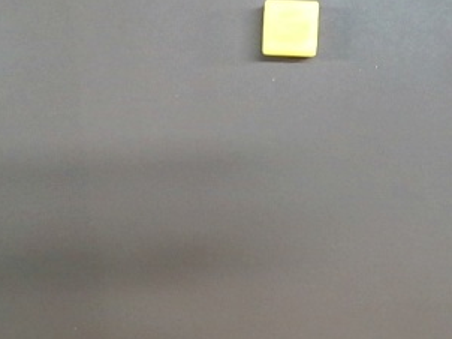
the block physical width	5.1 cm
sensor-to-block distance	54.4 cm
